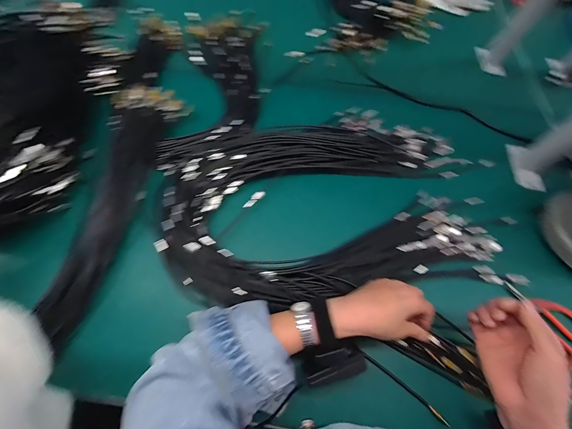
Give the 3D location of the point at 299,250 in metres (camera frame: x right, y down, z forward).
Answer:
(0.025, 0.065, 0.450)

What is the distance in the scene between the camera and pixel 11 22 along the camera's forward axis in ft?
1.453

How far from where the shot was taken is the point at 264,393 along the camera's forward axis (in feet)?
0.845

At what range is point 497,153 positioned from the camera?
502 millimetres

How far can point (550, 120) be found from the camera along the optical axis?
1.838 feet

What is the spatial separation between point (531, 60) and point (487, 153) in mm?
361

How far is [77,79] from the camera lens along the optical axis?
53.4 cm

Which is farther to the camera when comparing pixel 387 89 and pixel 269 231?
pixel 387 89

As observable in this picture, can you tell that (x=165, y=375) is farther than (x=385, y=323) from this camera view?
No

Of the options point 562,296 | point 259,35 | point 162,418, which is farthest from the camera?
point 259,35

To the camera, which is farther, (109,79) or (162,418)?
(109,79)

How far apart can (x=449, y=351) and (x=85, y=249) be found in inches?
21.09

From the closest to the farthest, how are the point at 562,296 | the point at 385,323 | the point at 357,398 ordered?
the point at 385,323, the point at 357,398, the point at 562,296

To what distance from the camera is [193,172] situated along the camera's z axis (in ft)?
1.421

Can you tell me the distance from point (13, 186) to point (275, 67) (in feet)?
1.847

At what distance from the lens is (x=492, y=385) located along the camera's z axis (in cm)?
27.9

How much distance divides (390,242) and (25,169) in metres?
0.586

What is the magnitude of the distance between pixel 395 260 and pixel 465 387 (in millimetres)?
177

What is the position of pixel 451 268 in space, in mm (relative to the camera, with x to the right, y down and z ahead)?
(264, 85, 397)

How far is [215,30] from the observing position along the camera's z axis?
2.131ft

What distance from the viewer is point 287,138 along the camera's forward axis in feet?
1.545

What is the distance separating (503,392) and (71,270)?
55.8 cm

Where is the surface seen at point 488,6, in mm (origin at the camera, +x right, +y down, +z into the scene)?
(599, -614, 737)
